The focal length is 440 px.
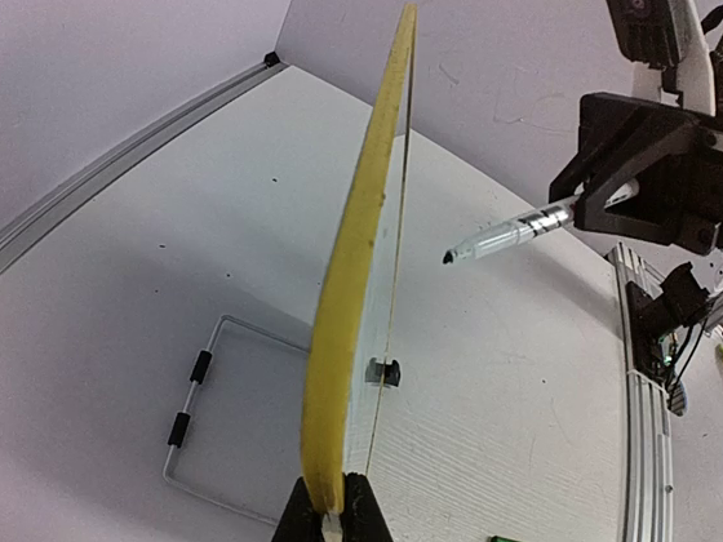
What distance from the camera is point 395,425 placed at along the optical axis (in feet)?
1.259

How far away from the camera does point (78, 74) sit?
0.350m

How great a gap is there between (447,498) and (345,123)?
0.543 metres

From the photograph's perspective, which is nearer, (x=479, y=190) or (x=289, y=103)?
(x=289, y=103)

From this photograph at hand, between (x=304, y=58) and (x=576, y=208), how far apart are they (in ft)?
2.359

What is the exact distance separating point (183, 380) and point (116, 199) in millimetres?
216

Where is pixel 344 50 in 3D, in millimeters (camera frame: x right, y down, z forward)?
(-27, -391, 716)

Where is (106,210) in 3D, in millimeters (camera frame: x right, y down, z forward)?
(-262, -62, 398)

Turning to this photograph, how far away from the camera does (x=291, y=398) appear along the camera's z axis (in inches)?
14.24

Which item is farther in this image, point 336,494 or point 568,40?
point 568,40

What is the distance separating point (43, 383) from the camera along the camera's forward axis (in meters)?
0.277

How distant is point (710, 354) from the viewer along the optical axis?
0.713m

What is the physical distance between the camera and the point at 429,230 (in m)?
0.573

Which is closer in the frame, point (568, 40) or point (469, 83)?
point (568, 40)

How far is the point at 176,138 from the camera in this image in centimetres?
50.4

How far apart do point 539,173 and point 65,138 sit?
2.373 ft

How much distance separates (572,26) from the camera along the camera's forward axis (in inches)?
21.70
